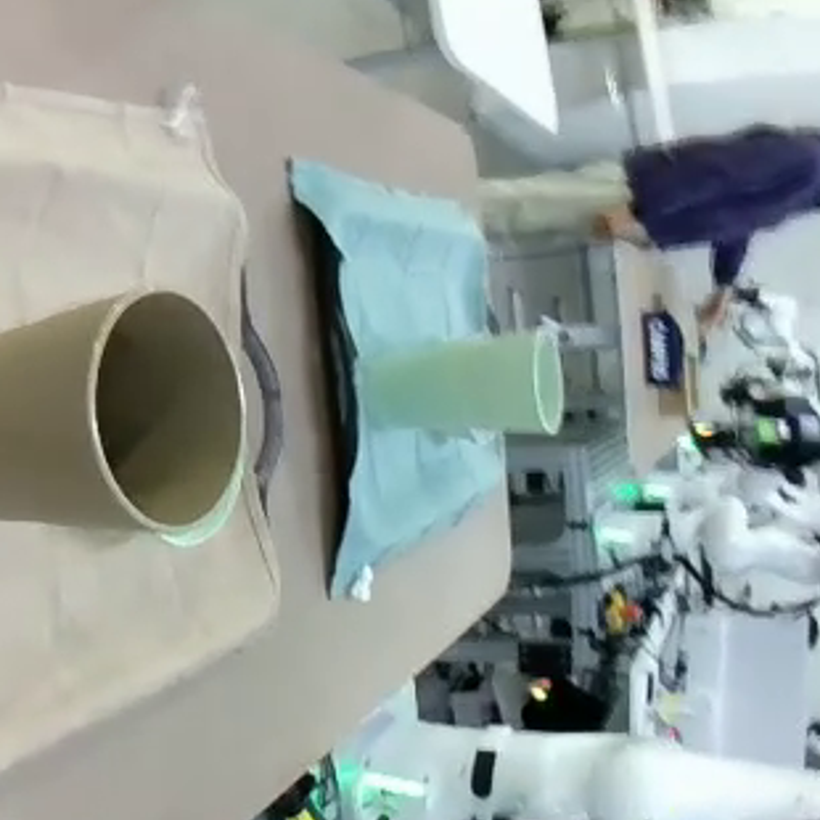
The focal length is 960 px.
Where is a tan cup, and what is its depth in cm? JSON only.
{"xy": [54, 419], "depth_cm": 29.6}
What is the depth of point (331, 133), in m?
0.790
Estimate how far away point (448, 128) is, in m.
1.046
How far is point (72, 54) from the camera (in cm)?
50.3
